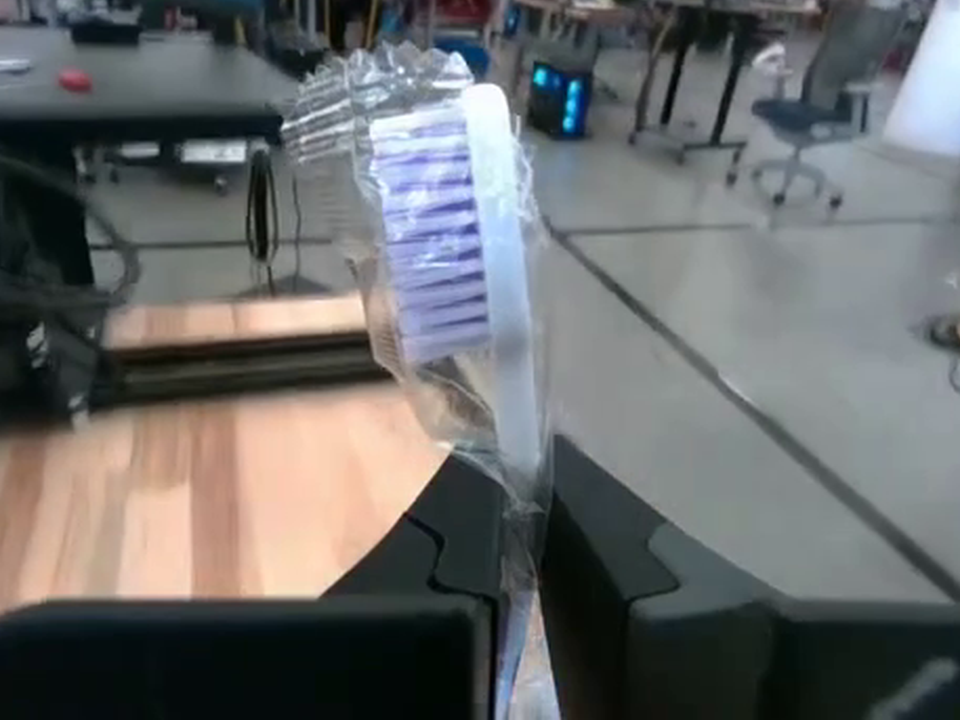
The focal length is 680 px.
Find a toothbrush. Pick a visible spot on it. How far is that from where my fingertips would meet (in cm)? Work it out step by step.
Where the fingertips would meet: pixel (517, 460), depth ≈ 10.9 cm
Toothbrush: pixel (442, 145), depth ≈ 8.2 cm
Forward = object depth - fingertip depth = 8.2 - 10.9 = -2.7 cm
Right of the fingertips ≈ -1.2 cm
Down from the fingertips ≈ -4.3 cm
Total distance = √(forward² + right² + down²) = √((-2.7)² + (-1.2)² + (-4.3)²) = 5.2 cm
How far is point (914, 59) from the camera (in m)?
5.114
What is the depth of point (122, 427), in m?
0.559
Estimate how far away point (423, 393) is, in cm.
9.1
